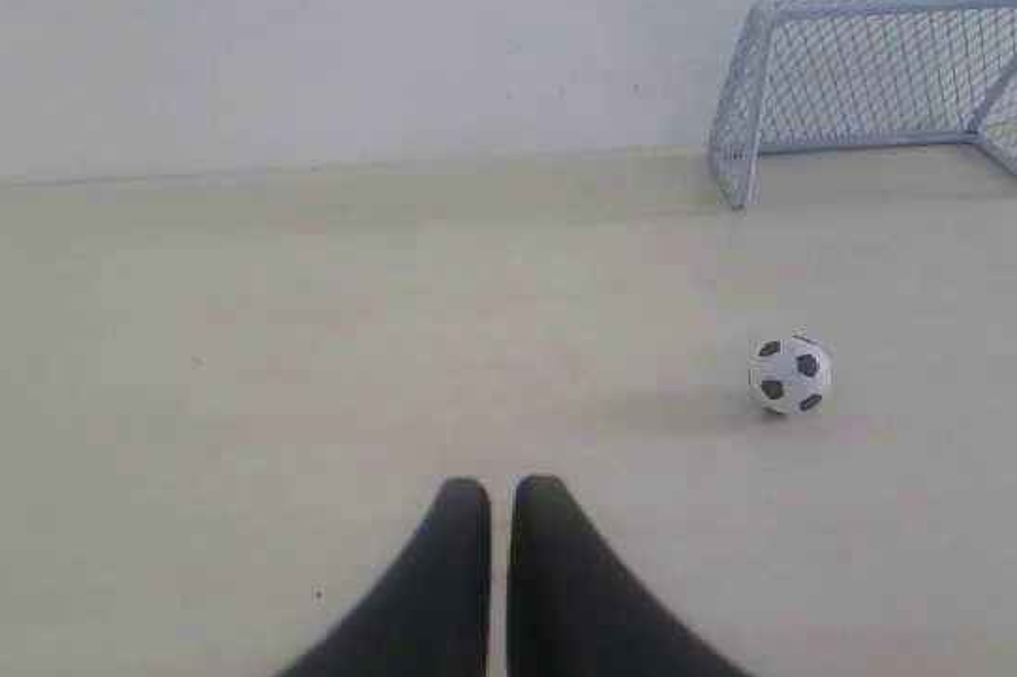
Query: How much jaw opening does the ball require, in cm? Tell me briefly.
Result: About 3.4 cm.
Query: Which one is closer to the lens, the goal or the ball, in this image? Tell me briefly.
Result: The ball is closest.
